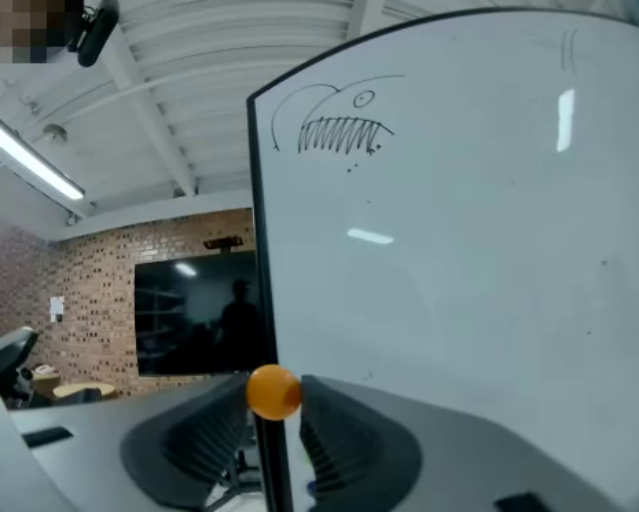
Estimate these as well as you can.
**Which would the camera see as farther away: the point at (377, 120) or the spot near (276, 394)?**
The point at (377, 120).

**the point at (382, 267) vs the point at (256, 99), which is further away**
The point at (256, 99).

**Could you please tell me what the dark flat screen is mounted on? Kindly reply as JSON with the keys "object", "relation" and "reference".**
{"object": "dark flat screen", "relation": "on", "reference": "brick wall"}

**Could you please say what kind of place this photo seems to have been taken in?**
It appears to be an indoor room with a white beamed ceiling, such as an office or workspace.

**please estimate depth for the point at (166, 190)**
Approx. 2004mm.

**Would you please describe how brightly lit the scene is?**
Brightly lit, with some glare

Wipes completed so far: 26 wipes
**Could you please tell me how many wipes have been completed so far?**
26 wipes

